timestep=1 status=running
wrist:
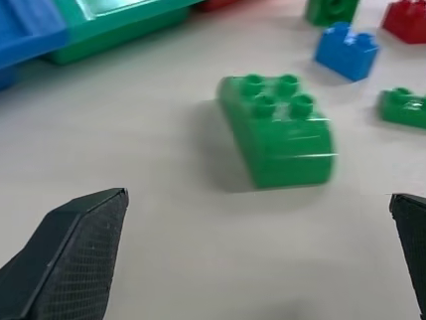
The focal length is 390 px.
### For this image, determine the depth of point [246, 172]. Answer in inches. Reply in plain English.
6.0 inches from the camera.

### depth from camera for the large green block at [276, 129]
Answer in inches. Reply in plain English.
5.8 inches.

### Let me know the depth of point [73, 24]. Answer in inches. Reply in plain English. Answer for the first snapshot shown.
6.4 inches, roughly.

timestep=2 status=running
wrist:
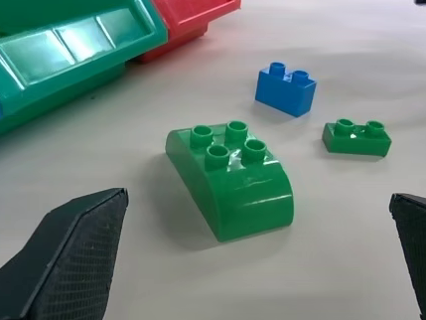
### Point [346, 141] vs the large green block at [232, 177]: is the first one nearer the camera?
No

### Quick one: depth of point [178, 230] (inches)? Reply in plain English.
Its depth is about 5.8 inches.

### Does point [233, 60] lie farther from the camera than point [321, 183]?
Yes

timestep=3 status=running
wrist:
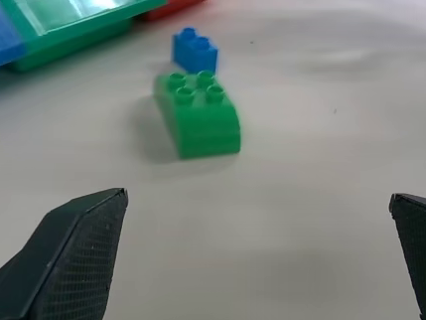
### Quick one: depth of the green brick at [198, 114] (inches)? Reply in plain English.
It's 7.5 inches away.

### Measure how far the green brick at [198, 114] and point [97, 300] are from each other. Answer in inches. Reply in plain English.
Best guess: 4.9 inches.

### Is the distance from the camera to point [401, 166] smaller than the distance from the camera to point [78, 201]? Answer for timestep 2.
No

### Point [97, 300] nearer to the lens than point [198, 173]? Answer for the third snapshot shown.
Yes

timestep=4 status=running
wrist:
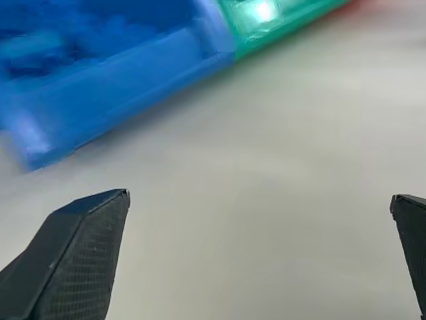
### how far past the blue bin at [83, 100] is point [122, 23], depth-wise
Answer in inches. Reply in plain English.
Looks like 3.3 inches.

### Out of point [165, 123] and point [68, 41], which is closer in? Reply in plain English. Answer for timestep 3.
That would be point [165, 123].

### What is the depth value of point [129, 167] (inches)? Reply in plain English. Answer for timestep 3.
Somewhere near 7.3 inches.

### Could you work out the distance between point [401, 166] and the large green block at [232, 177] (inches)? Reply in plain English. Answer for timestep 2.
It's about 4.1 inches.

